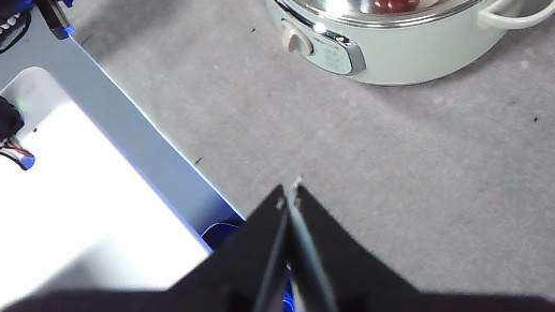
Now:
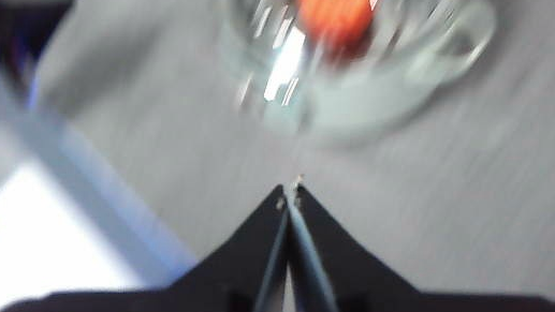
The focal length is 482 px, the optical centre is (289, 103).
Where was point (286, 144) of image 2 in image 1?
[330, 92]
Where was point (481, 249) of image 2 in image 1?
[538, 212]
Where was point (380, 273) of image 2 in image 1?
on the gripper
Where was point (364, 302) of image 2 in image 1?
on the gripper
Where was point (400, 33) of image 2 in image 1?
out of view
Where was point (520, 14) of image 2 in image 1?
out of view
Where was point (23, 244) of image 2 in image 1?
[64, 181]
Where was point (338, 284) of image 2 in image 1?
on the gripper
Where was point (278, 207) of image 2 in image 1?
on the gripper
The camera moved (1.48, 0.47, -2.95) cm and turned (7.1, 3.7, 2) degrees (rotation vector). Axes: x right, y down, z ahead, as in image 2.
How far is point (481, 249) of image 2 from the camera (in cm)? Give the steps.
Same point in image 1: (538, 212)
Lens distortion: small
Corrected for the turn = (538, 212) rotated by (-7.1, -3.7, -2) degrees = (512, 264)
Parallax in x = 512 - 481 = 31 px
Pixels from centre = 512 - 289 = 223 px
Depth = (focal length * move right - pixels from centre * move ahead) / parallax = (482 * 1.48 - 223 * (-2.95)) / 31 = (713.36 - (-657.85)) / 31 = 1371.21 / 31 = 44.2 cm
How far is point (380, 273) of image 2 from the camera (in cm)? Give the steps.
Same point in image 1: it moves with the camera, so can't triangulate
Estimated depth ~ 8.6 cm
